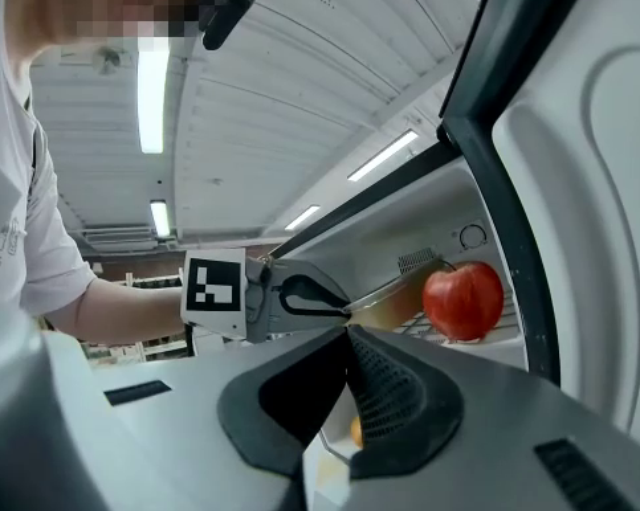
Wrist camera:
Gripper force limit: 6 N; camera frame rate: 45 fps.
(1) In this picture, how far from the camera is pixel (419, 299)?
Solution: That's 0.216 meters.
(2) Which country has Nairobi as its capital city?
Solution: Kenya
(3) Are the camera and the container @ (390, 302) separated by more than 0.5 meters? (Y/N)
Solution: N
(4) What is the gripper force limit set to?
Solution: 6 N
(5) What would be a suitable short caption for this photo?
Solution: Gripper's view of an open fridge
(6) Camera distance of pixel (204, 209)?
Solution: It's 3.387 meters away.
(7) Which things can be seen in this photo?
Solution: There is a red apple, a bowl-like container, an open fridge, gripper jaws, a black-and-white square marker, a person's arm and ceiling lights.
(8) Which of these two is further from the camera: the apple @ (463, 299), pixel (268, 276)?
Solution: It's pixel (268, 276).
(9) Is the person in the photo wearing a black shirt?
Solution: No, the person's shirt is white.
